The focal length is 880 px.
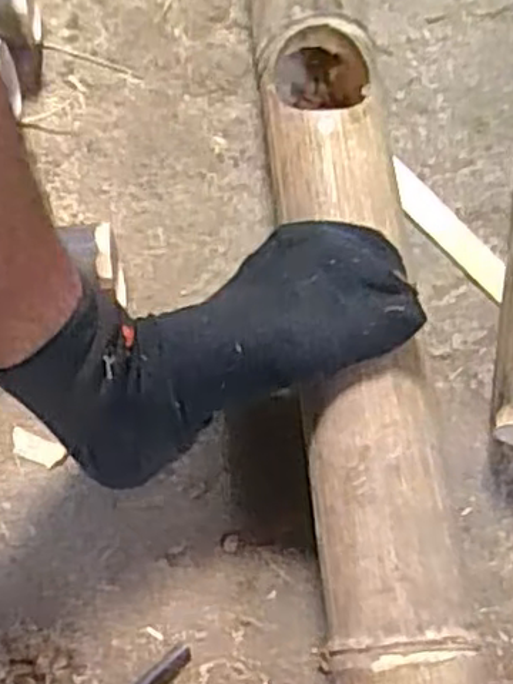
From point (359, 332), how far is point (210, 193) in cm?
23.2

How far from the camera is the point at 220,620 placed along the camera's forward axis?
525mm

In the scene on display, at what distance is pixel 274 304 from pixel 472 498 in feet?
0.611

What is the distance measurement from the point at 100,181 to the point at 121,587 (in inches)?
11.52

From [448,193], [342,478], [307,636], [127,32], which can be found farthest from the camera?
[127,32]

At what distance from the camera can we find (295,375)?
46.4 cm

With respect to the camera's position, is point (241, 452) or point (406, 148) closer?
point (241, 452)

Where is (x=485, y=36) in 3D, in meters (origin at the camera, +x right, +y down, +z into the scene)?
(0.172, -0.227, 0.673)

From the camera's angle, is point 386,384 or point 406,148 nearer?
point 386,384

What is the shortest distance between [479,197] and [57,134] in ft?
1.019

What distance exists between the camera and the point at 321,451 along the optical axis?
1.536 feet

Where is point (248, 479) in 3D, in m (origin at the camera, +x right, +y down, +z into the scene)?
(-0.005, 0.088, 0.552)

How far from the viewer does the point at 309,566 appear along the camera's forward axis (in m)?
0.528

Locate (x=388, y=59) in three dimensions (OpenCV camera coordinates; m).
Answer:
(0.098, -0.208, 0.668)

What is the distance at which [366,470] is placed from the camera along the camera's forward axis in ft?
1.475

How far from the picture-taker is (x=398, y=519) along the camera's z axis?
17.03 inches

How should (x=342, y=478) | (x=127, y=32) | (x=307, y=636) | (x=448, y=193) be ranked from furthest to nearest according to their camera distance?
(x=127, y=32)
(x=448, y=193)
(x=307, y=636)
(x=342, y=478)

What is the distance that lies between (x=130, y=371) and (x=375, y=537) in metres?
0.154

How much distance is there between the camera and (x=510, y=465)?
1.785 ft

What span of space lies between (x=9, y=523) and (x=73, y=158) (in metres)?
0.270

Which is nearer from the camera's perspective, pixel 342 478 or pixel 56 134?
pixel 342 478

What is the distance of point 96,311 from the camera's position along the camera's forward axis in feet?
1.501

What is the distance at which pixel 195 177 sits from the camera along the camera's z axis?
651 mm
